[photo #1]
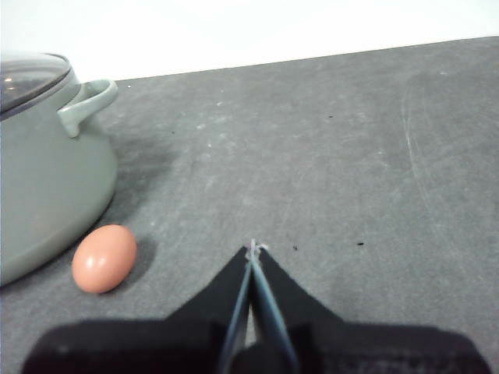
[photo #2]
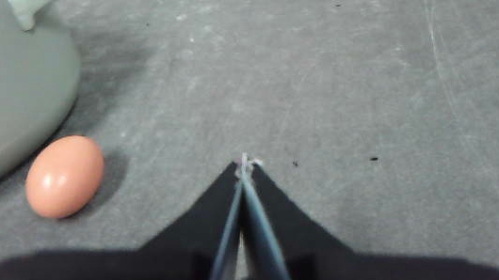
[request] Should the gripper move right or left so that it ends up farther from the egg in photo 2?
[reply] Right
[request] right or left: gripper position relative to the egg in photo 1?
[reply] Right
